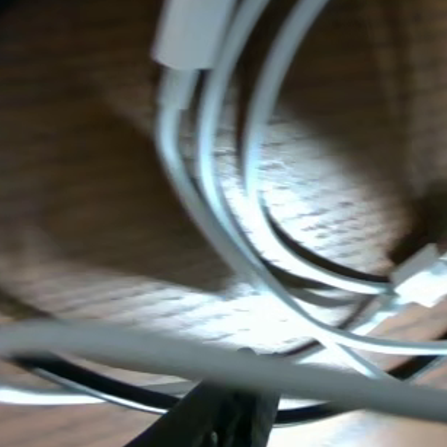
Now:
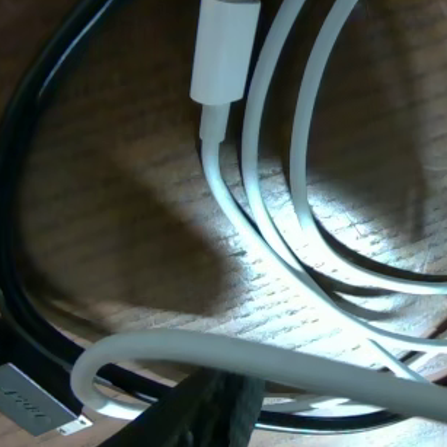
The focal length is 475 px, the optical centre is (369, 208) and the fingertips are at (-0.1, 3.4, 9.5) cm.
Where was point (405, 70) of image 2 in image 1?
[373, 65]
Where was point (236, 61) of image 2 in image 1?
[208, 27]
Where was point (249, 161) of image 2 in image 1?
[205, 137]
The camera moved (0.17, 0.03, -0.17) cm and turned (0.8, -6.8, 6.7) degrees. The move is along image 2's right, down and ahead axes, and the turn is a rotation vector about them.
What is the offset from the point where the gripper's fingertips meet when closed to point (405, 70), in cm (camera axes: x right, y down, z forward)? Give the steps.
Match in image 1: (373, 65)
Lens distortion: small
Without the rotation = (373, 65) rotated by (-0.8, 6.8, -6.7) degrees = (413, 69)
Shift in x = 413 - 405 = 8 px, too small to triangulate
Depth by eye ≈ 9.0 cm
Right of the camera = (x - centre x) × depth / focal length = (405 - 369) × 9.0 / 475 = 0.7 cm
Down from the camera = (y - centre y) × depth / focal length = (70 - 208) × 9.0 / 475 = -2.6 cm
From the fingertips = (right, down, depth) - fingertips = (0.7, -2.6, 9.0) - (-0.1, 3.4, 9.5) = (0.8, -6.0, -0.5) cm
Between the fingers? no
